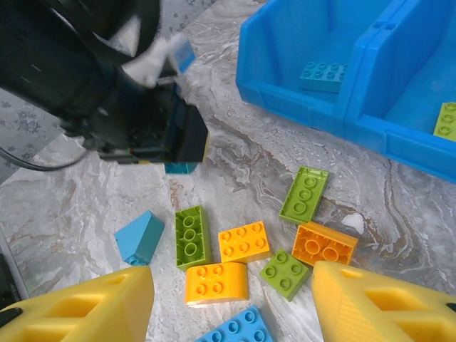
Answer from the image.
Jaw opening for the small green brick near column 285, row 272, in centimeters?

About 3.5 centimeters.

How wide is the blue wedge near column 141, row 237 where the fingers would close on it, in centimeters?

About 5.8 centimeters.

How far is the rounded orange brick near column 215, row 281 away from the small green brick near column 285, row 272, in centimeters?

About 6.5 centimeters.

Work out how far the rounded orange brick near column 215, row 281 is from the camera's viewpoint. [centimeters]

About 25.8 centimeters.

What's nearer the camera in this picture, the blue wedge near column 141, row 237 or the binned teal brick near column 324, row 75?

The blue wedge.

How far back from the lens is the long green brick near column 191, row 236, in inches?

About 11.8 inches.

